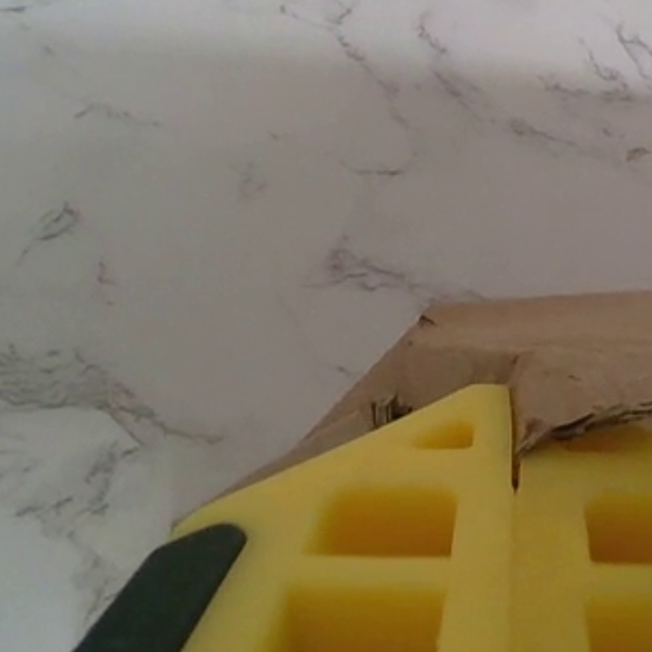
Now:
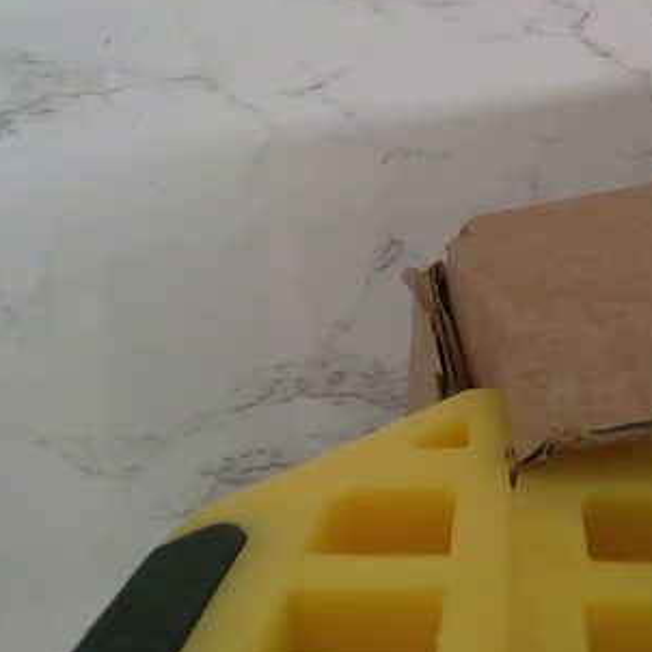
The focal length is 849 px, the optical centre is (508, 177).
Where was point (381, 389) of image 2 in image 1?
[9, 379]
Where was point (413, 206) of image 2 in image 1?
[102, 174]
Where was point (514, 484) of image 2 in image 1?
on the gripper
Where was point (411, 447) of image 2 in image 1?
on the gripper
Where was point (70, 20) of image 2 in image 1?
out of view
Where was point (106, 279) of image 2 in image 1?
out of view
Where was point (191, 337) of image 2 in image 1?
out of view
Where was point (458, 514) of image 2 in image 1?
on the gripper
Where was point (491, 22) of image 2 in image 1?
out of view
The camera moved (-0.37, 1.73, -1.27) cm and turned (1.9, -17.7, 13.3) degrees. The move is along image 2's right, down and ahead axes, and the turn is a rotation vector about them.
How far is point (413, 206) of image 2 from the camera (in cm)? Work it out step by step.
Same point in image 1: (102, 174)
Lens distortion: small
Corrected for the turn = (102, 174) rotated by (-1.9, 17.7, -13.3) degrees = (400, 258)
Shift in y = 258 - 206 = 52 px
Pixels from centre = 258 - 177 = 81 px
Depth = (focal length · move down - pixels from centre · move ahead) / shift = (849 · 1.73 - 81 · (-1.27)) / 52 = (1468.77 - (-102.87)) / 52 = 1571.64 / 52 = 30.2 cm
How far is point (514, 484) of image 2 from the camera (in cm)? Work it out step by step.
Same point in image 1: it moves with the camera, so can't triangulate
Estimated depth ≈ 7.2 cm
